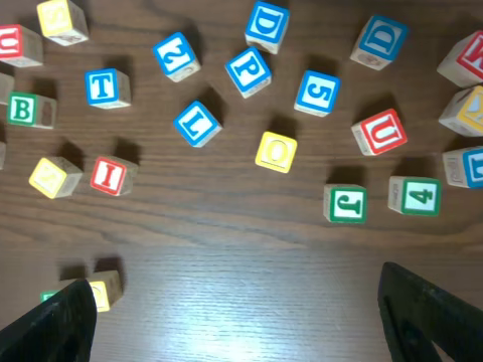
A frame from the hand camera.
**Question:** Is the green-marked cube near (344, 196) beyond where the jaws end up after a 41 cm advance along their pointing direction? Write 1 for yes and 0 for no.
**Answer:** 0

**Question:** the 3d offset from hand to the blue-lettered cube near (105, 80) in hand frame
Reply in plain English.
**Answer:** 11.2 cm to the left, 3.0 cm up and 23.4 cm forward in the gripper frame.

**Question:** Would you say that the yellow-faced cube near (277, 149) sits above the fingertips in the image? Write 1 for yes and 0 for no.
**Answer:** 1.

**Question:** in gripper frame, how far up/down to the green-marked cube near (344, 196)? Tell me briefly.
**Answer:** Shift 5.7 cm down.

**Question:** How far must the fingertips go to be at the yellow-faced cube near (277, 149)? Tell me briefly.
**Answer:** Around 20.1 cm to the yellow-faced cube near (277, 149).

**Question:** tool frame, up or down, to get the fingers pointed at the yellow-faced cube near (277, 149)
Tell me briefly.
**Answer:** Move the gripper down.

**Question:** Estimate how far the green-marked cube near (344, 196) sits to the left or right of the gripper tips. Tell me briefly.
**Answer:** Looks like 10.0 cm to the right.

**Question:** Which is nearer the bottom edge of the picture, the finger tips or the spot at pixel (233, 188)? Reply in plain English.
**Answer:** The finger tips are closer to the bottom edge than the spot at pixel (233, 188).

